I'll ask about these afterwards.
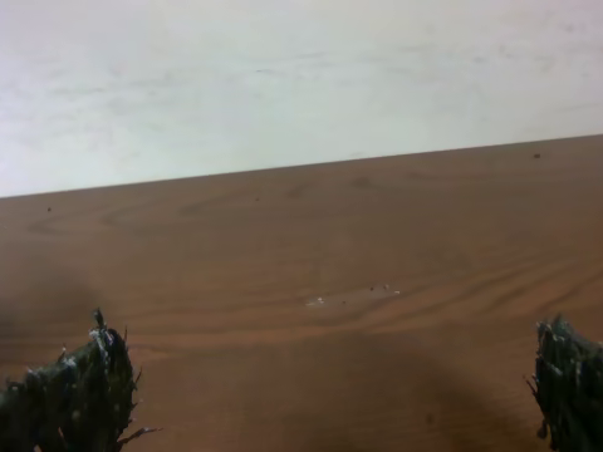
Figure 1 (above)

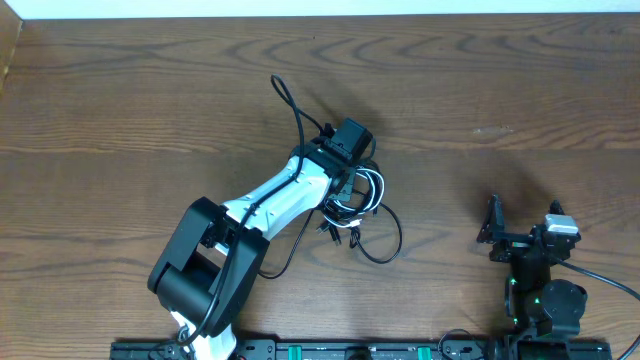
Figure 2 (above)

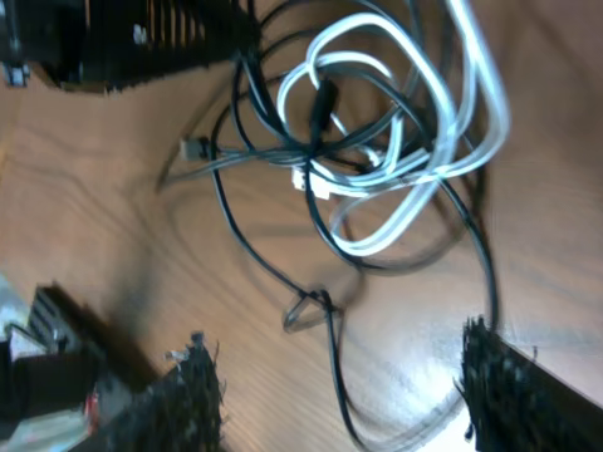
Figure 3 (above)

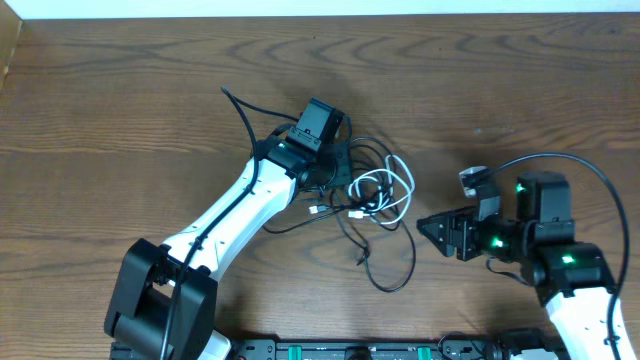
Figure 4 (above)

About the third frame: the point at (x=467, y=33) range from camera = 23.7 centimeters
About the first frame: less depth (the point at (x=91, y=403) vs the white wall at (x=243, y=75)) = the point at (x=91, y=403)
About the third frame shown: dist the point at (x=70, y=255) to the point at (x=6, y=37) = 47.0 centimeters
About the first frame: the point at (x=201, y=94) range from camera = 54.6 centimeters
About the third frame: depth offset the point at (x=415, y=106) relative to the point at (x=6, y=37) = 10.0 centimeters
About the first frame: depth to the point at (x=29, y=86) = 53.6 centimeters
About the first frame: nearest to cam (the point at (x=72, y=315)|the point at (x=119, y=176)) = the point at (x=72, y=315)
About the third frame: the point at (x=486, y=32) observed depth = 23.3 centimeters
